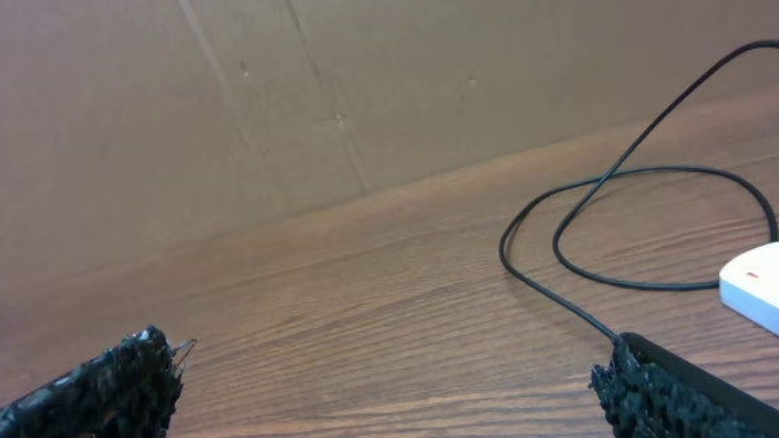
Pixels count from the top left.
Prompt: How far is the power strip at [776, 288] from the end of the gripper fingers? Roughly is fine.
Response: Approx. 283 mm

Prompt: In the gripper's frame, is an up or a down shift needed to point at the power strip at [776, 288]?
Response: Down

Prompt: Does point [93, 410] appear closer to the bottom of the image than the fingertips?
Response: Yes

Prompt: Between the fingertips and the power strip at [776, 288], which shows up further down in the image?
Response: The fingertips

